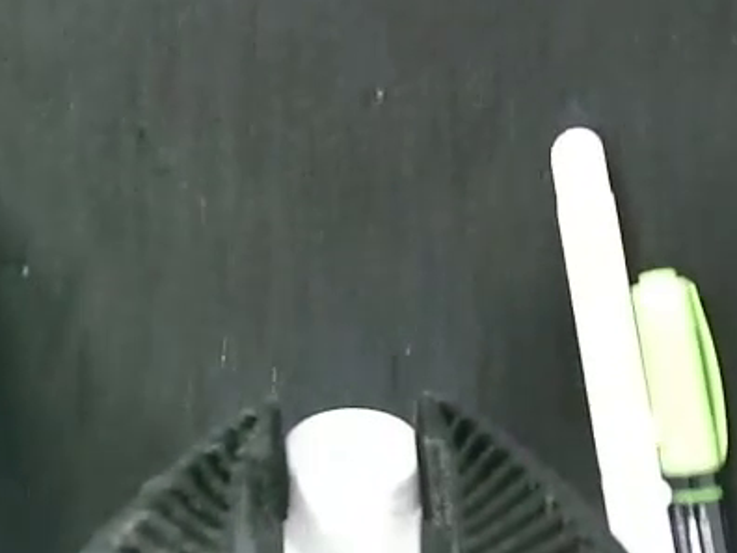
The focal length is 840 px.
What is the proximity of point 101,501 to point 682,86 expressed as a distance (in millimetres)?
161

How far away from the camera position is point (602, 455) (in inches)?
6.85

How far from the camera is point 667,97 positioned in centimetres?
18.8

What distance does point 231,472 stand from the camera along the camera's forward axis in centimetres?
11.1

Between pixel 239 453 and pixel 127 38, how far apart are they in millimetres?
130

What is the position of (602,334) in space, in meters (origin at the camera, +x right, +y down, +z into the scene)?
(0.050, 0.012, 0.177)

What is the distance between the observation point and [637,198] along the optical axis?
0.186 m

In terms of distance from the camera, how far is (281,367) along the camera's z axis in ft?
0.632

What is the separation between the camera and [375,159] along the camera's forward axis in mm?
196

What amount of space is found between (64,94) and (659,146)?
0.459 feet

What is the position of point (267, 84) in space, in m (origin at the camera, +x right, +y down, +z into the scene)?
(-0.024, -0.045, 0.202)

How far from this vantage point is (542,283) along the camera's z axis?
186 mm

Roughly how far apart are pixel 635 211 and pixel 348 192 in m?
0.065

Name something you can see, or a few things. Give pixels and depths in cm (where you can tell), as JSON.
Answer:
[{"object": "green-capped pen", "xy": [682, 384], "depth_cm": 17.1}, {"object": "white-capped teal tube", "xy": [352, 496]}, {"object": "white pen", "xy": [602, 328], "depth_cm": 17.7}]

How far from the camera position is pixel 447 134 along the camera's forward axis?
7.63 inches
